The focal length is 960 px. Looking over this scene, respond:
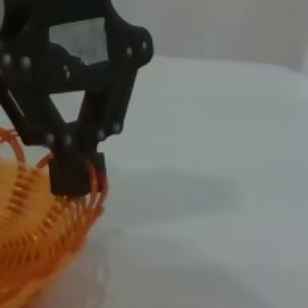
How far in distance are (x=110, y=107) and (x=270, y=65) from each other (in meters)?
0.494

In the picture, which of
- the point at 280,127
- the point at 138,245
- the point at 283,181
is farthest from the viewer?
the point at 280,127

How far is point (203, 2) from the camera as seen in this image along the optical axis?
4.579ft

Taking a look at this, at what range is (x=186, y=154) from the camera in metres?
0.619

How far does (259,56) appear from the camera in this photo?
1248 millimetres

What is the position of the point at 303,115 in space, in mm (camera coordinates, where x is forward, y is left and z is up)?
(748, -112, 30)

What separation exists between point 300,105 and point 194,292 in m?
0.358

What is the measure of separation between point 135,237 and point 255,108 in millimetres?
280

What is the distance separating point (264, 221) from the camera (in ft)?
1.770

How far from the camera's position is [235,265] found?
0.481 m

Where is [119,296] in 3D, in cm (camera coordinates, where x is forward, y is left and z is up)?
(42.9, 1.5, -6.3)

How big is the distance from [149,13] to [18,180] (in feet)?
3.800

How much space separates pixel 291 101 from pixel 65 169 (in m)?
0.411

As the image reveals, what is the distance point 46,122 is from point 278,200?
0.222m

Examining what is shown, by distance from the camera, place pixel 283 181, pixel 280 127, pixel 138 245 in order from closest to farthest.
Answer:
pixel 138 245 → pixel 283 181 → pixel 280 127

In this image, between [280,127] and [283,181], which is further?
[280,127]

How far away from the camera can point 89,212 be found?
1.310ft

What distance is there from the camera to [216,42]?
1.357 metres

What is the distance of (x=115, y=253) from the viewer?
1.536 feet

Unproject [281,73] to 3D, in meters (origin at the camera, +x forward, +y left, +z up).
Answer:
(0.860, -0.110, 0.070)

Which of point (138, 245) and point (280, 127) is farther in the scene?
point (280, 127)

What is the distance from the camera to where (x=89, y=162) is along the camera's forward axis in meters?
0.403
